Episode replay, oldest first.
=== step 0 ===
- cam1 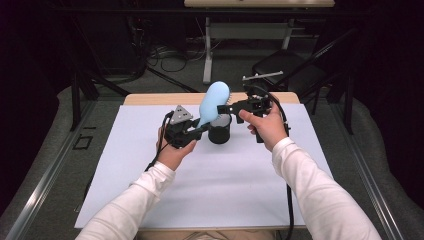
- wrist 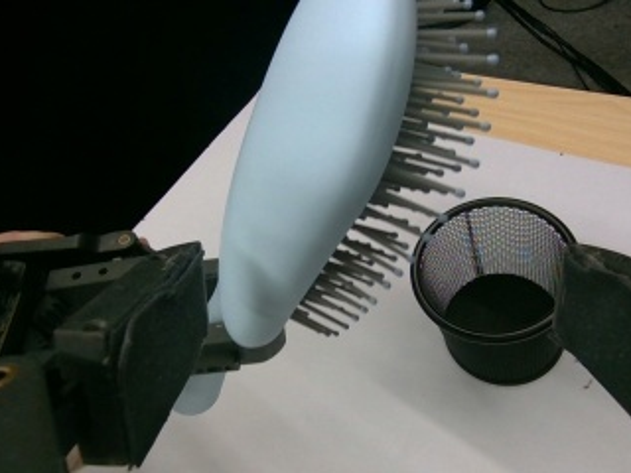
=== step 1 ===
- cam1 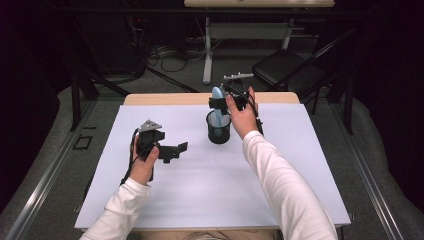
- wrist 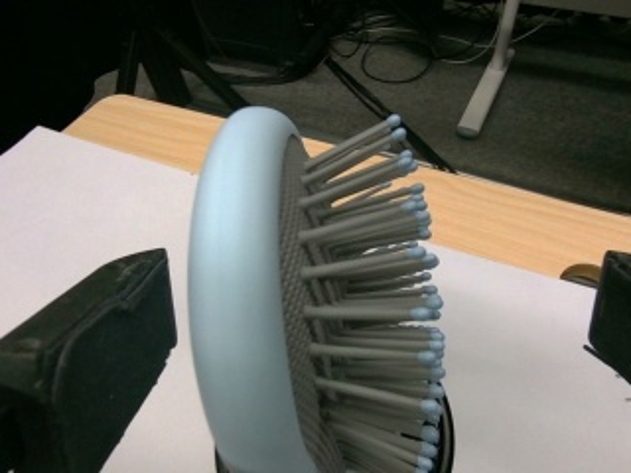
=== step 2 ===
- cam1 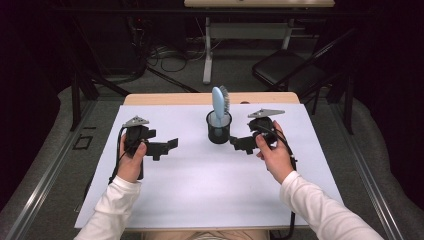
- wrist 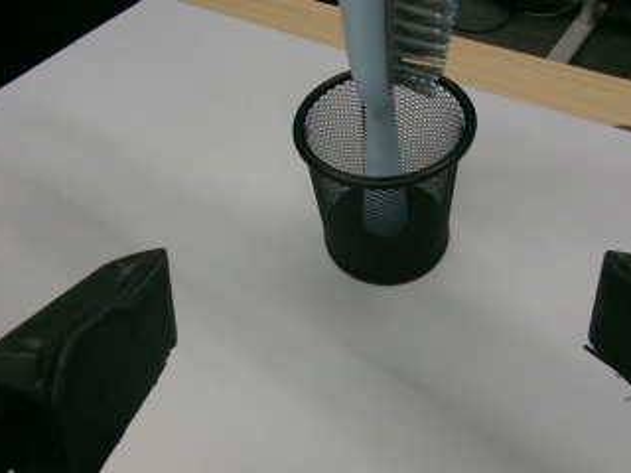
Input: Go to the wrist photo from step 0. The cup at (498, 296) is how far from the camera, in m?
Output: Approximately 0.309 meters
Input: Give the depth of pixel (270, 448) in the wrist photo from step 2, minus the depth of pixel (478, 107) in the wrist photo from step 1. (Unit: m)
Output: -1.117 meters
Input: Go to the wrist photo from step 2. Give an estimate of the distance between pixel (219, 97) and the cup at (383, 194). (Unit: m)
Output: Approximately 0.260 meters
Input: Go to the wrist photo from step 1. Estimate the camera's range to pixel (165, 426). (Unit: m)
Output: Approximately 0.264 meters
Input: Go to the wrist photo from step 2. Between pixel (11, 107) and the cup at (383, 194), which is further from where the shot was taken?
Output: Pixel (11, 107)
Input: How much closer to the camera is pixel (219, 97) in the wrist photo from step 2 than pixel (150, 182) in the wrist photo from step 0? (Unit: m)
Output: 0.870 meters
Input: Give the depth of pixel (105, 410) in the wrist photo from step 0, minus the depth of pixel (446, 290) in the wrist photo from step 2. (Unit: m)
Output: -0.194 meters
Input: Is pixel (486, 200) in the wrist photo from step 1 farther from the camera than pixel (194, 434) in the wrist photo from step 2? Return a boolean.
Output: True
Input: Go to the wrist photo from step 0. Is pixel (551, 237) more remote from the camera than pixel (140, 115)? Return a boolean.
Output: False
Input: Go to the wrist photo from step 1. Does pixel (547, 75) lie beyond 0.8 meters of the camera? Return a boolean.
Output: True
